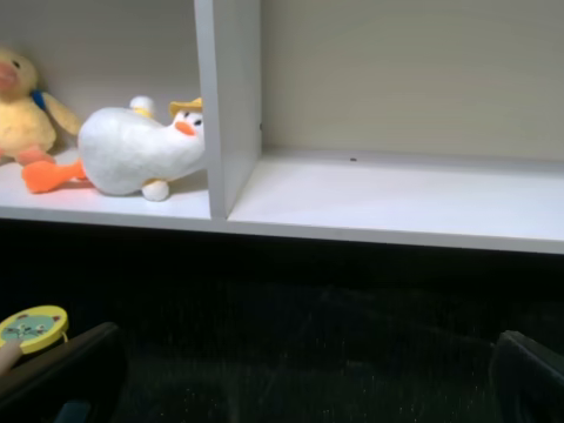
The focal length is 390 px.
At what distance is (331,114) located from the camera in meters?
0.46

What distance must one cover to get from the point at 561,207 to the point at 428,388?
213 millimetres

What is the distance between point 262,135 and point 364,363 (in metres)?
0.29

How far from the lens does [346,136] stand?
0.47 metres

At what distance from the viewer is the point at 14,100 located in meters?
0.41

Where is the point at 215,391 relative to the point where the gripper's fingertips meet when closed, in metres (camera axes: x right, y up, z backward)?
(-0.054, -0.098, -0.178)

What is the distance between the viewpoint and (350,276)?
394mm

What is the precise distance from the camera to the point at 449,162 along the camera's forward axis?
44.2 centimetres

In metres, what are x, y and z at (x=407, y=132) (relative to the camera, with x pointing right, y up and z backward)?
(0.151, 0.095, -0.454)

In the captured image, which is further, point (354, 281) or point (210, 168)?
point (354, 281)

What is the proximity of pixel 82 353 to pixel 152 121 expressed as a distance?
28.1cm

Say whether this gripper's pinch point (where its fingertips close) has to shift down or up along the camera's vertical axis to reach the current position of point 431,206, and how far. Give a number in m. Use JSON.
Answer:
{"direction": "up", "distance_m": 0.036}

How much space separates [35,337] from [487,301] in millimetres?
385

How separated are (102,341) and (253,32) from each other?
359mm

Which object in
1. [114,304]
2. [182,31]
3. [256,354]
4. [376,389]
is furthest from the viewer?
[182,31]

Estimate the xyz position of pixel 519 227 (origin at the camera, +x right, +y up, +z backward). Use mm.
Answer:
(199, -13, -306)

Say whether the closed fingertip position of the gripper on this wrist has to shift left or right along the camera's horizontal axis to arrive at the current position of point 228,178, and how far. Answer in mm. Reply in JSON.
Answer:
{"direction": "left", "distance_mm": 49}

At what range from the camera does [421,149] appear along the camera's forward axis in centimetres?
46.2

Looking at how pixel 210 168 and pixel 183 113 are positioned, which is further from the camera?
pixel 183 113

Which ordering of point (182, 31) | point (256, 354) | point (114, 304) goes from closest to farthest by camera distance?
point (256, 354) → point (114, 304) → point (182, 31)

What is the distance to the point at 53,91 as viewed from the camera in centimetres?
45.9

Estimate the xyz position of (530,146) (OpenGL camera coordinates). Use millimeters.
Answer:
(300, 79, -441)

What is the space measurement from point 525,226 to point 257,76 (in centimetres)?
30.2

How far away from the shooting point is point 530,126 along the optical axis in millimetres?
432

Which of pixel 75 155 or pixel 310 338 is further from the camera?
pixel 75 155

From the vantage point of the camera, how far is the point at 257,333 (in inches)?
12.87

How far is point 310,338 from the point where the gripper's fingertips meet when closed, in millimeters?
234
